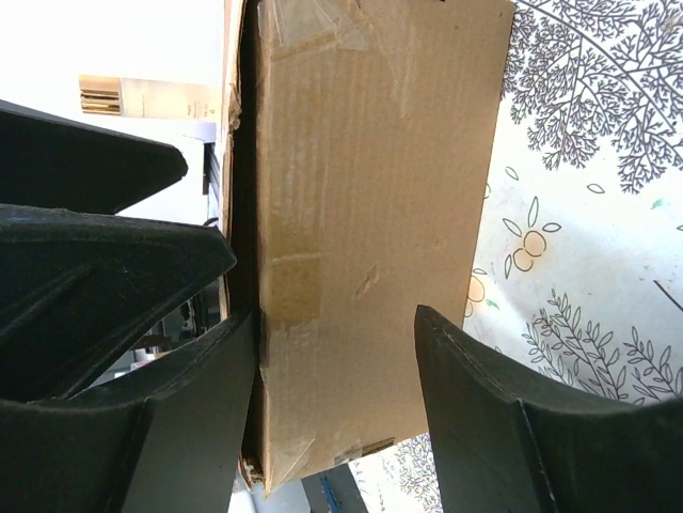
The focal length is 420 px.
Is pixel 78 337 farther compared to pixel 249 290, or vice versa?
pixel 249 290

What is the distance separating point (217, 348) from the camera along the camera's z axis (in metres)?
0.100

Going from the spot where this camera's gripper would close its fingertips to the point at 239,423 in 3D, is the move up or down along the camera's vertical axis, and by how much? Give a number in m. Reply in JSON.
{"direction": "down", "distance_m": 0.025}

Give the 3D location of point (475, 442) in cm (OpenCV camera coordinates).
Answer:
(2.6, 3.6, 8.2)

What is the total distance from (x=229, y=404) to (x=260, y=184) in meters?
0.063

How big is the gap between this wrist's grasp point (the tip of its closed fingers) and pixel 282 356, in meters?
0.024

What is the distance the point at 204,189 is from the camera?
72.2 centimetres

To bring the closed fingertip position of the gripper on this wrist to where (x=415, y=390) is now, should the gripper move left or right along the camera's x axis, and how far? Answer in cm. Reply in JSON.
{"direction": "right", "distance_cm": 3.3}

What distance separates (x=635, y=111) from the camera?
116 mm

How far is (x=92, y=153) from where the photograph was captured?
0.155 m

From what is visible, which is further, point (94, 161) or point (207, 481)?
point (94, 161)

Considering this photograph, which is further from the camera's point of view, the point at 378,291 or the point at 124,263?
the point at 378,291

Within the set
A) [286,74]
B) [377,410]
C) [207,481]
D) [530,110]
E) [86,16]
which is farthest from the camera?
[86,16]

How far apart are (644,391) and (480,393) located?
0.252 ft

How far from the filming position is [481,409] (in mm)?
78

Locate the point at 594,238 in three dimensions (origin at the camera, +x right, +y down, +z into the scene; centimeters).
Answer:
(7.9, -0.7, 13.0)

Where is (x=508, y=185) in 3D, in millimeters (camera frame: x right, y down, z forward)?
(63, -29, 158)

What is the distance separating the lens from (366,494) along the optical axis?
28.7 centimetres

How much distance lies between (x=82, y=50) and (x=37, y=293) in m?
0.570

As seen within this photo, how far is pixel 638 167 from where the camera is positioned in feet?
0.383

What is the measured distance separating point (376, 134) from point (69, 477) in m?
0.119

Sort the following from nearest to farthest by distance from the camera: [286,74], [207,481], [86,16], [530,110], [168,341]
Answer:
[207,481] → [286,74] → [530,110] → [168,341] → [86,16]

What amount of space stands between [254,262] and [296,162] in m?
0.037

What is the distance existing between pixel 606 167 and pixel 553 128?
0.023 meters

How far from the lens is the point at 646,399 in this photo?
12.1 cm

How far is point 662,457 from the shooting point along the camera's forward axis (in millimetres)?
39

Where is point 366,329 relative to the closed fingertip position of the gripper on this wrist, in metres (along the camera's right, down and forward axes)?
(0.011, 0.007, 0.009)
